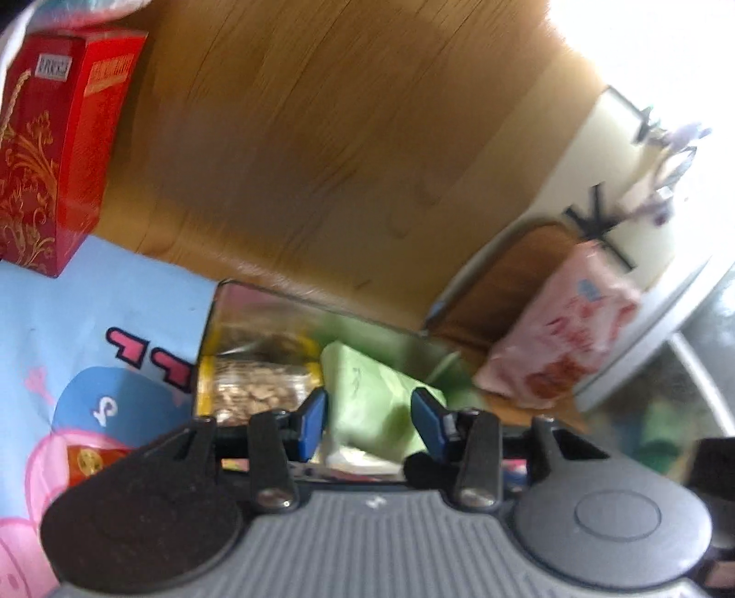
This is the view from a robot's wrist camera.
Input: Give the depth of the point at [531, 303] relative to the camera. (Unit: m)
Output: Around 0.405 metres.
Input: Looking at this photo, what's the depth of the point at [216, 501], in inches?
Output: Around 2.2 inches.
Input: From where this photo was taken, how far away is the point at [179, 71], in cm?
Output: Around 20.6 centimetres.
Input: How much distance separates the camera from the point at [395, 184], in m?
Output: Around 0.321 metres.
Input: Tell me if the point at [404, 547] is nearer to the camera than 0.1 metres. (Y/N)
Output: Y.
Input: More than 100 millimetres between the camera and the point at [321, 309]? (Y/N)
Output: Y.
